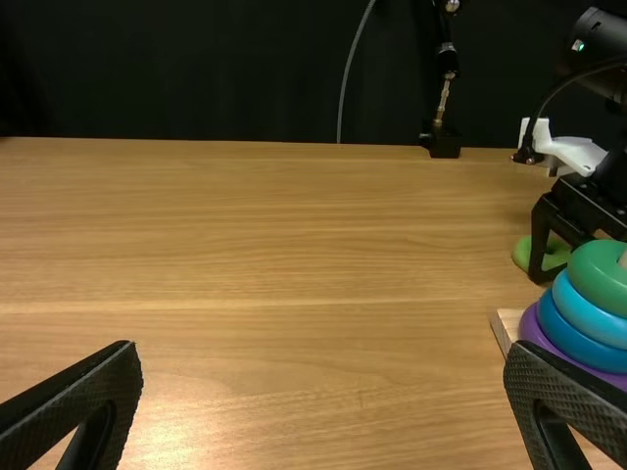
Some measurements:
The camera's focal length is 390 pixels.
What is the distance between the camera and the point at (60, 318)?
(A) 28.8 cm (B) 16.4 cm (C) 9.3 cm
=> A
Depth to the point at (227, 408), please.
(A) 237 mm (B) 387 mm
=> A
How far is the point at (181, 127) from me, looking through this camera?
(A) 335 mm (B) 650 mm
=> B
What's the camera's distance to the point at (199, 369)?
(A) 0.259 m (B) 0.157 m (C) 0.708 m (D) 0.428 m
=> A
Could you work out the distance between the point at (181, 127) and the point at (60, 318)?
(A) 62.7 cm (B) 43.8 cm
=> B
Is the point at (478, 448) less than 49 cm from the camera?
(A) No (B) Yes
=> B
